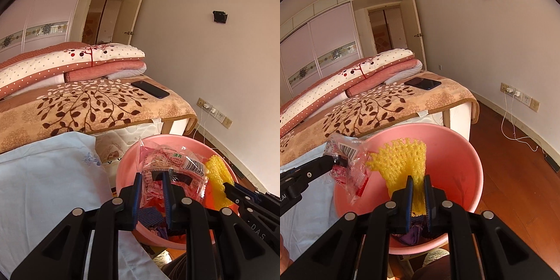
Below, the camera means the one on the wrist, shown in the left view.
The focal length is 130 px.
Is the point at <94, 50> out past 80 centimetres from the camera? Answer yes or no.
no
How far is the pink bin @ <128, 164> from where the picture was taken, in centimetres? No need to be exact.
21
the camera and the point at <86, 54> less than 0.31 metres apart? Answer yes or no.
no
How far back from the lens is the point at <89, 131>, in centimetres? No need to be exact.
32
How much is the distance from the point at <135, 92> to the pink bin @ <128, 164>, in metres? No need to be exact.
0.32
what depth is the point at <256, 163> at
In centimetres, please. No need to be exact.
83
